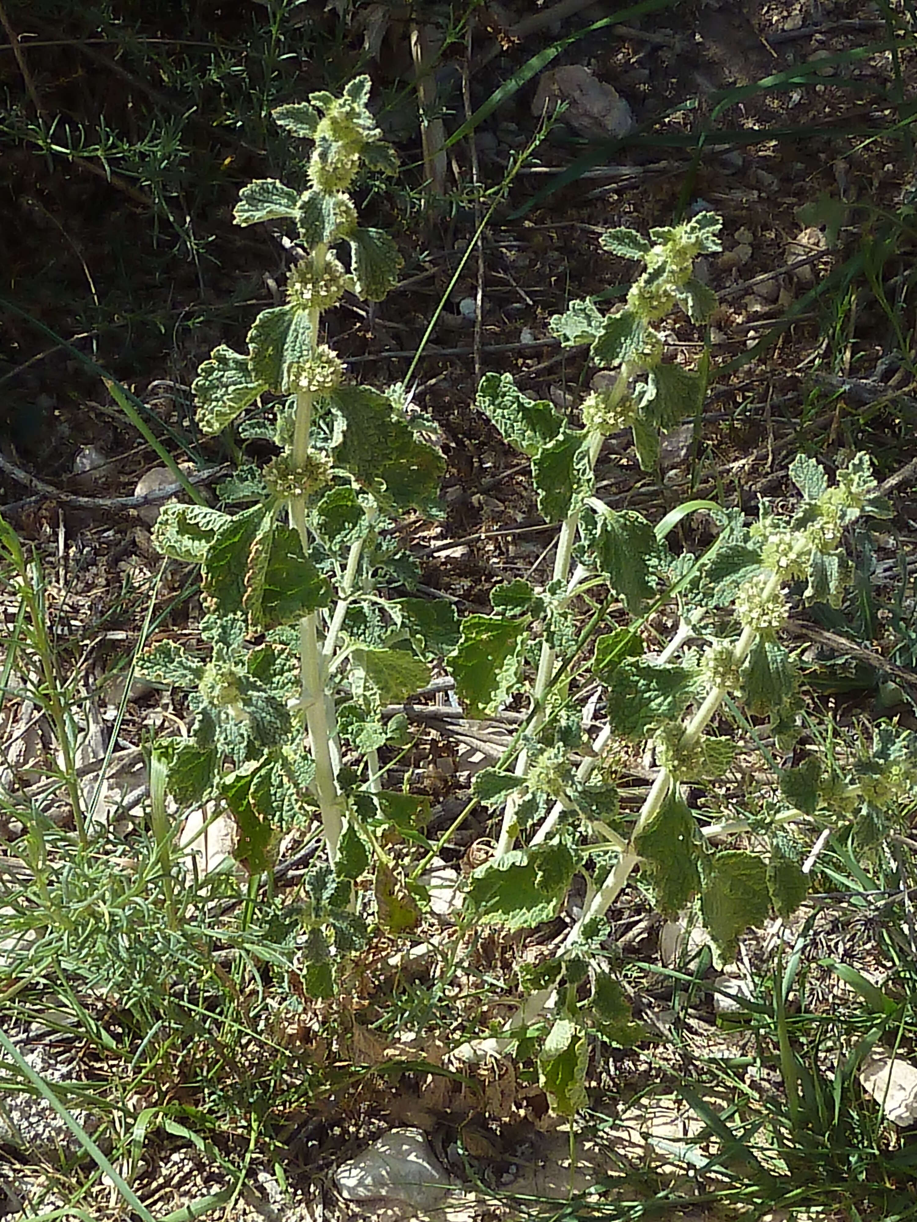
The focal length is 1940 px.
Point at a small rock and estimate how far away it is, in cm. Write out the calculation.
Pixel: (395, 1172)
Opposite edges: (334, 1173), (445, 1172)
Span in pixels = sqrt((445 - 334)^2 + (1173 - 1172)^2) = 111 px
Actual span: about 5.1 cm
Depth = focal length * actual span / span in pixels = 1940 * 5.1 / 111 = 89.1 cm
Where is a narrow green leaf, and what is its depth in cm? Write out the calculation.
Pixel: (670, 854)
Opposite edges: (669, 793), (673, 914)
Span in pixels = sqrt((673 - 669)^2 + (914 - 793)^2) = 121 px
Actual span: about 4.7 cm
Depth = focal length * actual span / span in pixels = 1940 * 4.7 / 121 = 75.4 cm
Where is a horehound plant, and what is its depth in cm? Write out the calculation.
Pixel: (306, 546)
Opposite edges: (313, 979), (321, 99)
Span in pixels = sqrt((321 - 313)^2 + (979 - 99)^2) = 880 px
Actual span: about 34.5 cm
Depth = focal length * actual span / span in pixels = 1940 * 34.5 / 880 = 76.1 cm
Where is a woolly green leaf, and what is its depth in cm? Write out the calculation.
Pixel: (385, 450)
Opposite edges: (338, 388), (428, 507)
Span in pixels = sqrt((428 - 338)^2 + (507 - 388)^2) = 149 px
Actual span: about 5.5 cm
Depth = focal length * actual span / span in pixels = 1940 * 5.5 / 149 = 71.6 cm
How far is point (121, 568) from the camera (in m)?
1.153
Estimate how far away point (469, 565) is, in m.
1.153
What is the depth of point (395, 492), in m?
0.763
